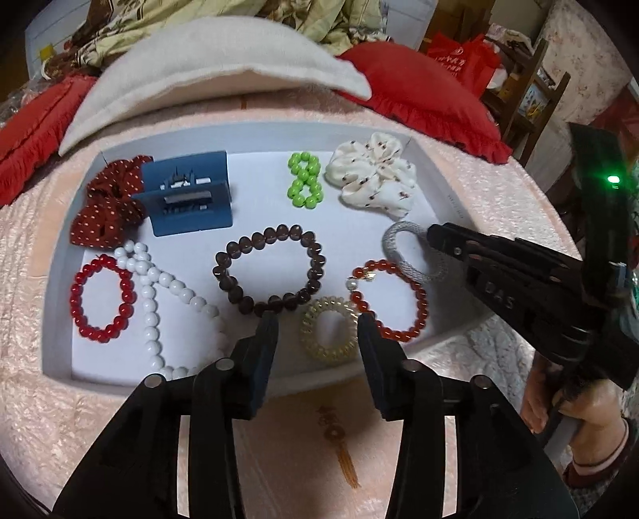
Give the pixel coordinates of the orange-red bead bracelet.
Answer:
[393,298]

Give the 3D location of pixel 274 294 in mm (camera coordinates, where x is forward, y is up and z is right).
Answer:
(153, -21, -26)

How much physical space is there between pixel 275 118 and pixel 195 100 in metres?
0.124

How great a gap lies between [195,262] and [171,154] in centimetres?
12.6

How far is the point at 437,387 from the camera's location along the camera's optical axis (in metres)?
0.061

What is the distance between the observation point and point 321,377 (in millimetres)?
126

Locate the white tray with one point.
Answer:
(60,255)

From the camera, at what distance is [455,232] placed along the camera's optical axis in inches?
6.09

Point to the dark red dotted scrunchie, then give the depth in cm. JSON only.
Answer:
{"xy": [107, 208], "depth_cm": 11.8}

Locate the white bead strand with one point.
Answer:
(159, 300)

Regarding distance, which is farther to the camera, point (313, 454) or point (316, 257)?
point (316, 257)

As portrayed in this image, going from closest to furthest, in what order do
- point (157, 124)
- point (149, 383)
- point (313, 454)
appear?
1. point (149, 383)
2. point (313, 454)
3. point (157, 124)

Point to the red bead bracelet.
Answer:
(100, 298)

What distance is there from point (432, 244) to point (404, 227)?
0.033m

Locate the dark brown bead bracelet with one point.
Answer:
[269, 272]

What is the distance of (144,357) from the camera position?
117 mm

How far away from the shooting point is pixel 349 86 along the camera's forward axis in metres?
0.242

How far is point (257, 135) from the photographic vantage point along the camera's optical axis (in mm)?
209

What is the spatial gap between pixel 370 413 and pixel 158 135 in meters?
0.280

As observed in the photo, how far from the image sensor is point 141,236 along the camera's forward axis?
0.154 metres

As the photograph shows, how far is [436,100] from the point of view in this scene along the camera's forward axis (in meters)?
0.306

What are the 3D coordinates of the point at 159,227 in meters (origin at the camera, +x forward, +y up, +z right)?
(0.153, 0.024, -0.115)

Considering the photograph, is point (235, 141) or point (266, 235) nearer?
point (266, 235)
